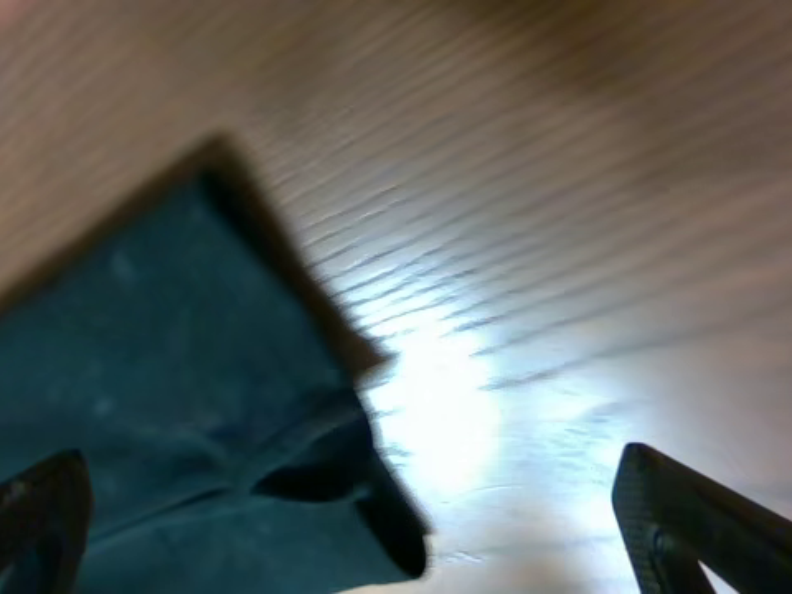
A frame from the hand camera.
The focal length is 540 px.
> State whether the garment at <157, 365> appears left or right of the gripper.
For the garment at <157, 365>, it's left.
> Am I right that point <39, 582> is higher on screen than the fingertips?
No.
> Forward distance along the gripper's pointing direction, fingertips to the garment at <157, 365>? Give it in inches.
About 3.7 inches, forward only.
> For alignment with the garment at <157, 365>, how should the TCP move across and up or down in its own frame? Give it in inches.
Shift 2.7 inches to the left and 1.3 inches down.
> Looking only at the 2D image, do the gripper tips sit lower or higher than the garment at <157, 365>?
In the 2D image, the gripper tips appear lower than the garment at <157, 365>.
